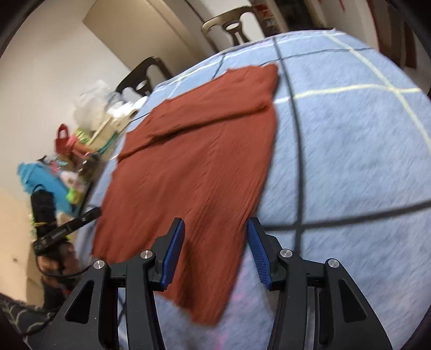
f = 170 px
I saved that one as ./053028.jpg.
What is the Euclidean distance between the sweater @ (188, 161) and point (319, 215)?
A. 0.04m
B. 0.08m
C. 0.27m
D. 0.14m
D
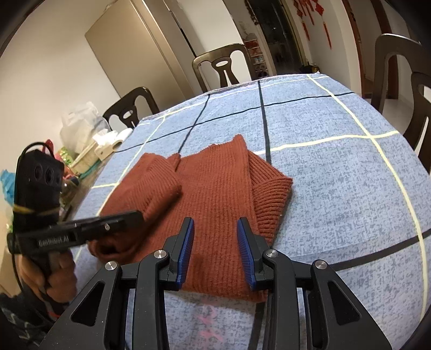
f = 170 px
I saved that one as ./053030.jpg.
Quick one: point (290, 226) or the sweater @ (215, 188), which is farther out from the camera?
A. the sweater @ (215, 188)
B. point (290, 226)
A
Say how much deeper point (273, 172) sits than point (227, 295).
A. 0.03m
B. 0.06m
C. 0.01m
B
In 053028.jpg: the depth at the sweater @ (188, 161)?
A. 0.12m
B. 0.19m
B
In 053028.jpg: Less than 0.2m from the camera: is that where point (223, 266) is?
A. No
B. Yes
B
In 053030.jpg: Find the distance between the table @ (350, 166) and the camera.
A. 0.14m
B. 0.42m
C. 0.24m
A
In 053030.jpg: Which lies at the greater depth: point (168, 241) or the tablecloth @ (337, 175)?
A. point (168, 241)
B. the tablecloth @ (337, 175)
B
